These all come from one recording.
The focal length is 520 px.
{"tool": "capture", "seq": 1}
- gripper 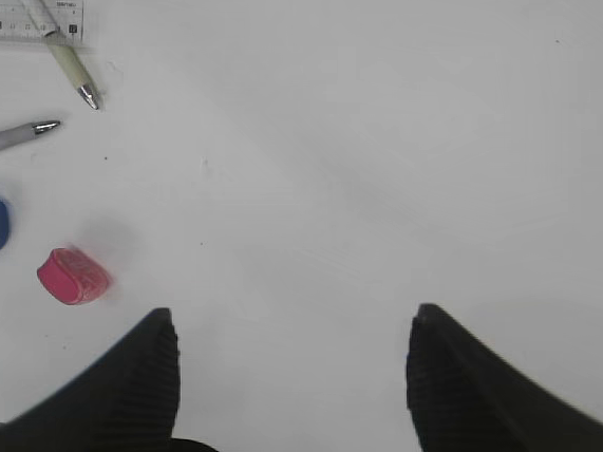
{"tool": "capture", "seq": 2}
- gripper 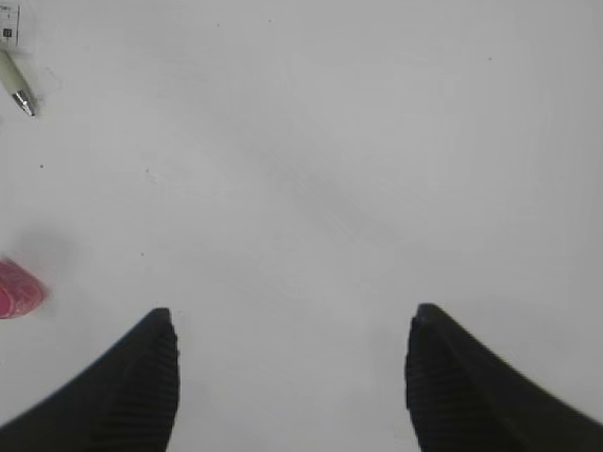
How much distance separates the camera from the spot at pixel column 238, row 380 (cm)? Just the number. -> 35.6
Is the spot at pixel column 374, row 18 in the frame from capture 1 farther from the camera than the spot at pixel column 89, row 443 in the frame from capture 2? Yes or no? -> Yes.
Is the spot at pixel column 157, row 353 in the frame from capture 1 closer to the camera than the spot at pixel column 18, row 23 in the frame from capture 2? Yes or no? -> Yes.
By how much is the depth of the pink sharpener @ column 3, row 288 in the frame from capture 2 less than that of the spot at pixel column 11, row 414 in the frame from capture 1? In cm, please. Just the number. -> 5.9
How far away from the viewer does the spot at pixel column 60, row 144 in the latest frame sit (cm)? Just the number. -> 33.7
